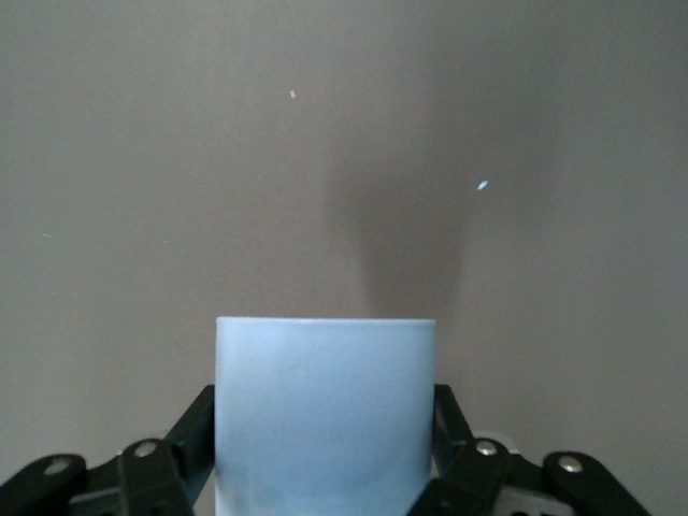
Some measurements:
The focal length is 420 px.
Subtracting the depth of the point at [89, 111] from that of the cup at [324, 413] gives -197 mm.
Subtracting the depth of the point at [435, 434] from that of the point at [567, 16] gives 174 mm.
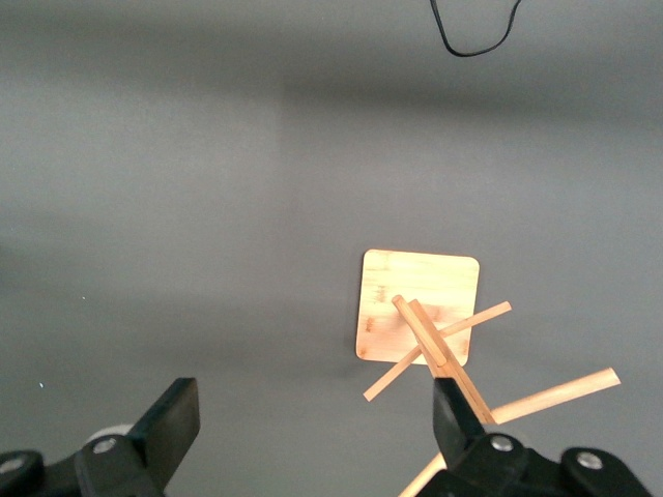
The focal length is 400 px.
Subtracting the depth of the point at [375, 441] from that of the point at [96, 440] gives -501 mm.
